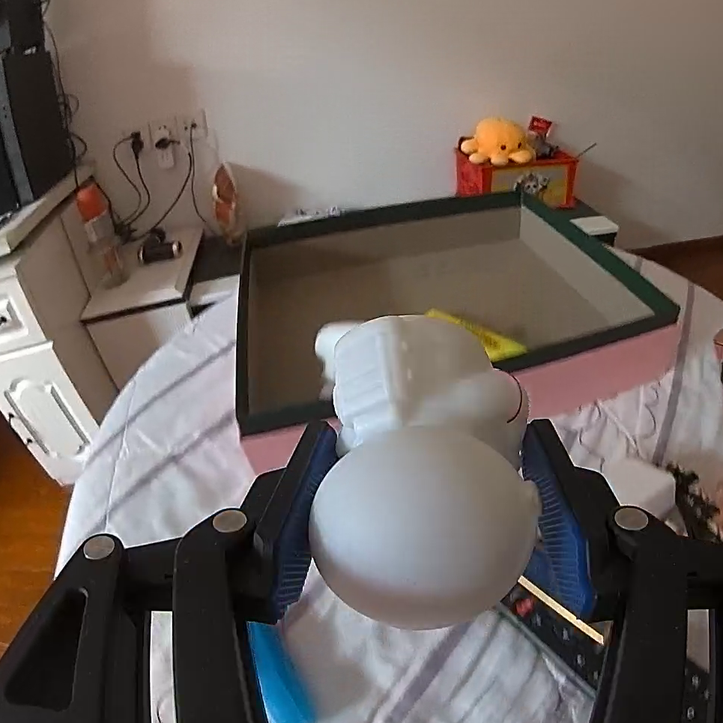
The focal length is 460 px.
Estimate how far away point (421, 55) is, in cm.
117.5
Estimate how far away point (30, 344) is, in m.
0.72
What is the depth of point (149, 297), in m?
0.94
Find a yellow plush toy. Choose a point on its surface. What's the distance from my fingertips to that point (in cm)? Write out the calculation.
Where the fingertips would meet: pixel (423, 432), depth ≈ 13.1 cm
Yellow plush toy: pixel (500, 142), depth ≈ 119.1 cm
Forward = object depth - fingertip depth = 119.1 - 13.1 = 106.0 cm
Right of the fingertips ≈ 20.8 cm
Down from the fingertips ≈ -49.5 cm
Straight-line distance = √(forward² + right² + down²) = √(106.0² + 20.8² + (-49.5)²) = 118.8 cm
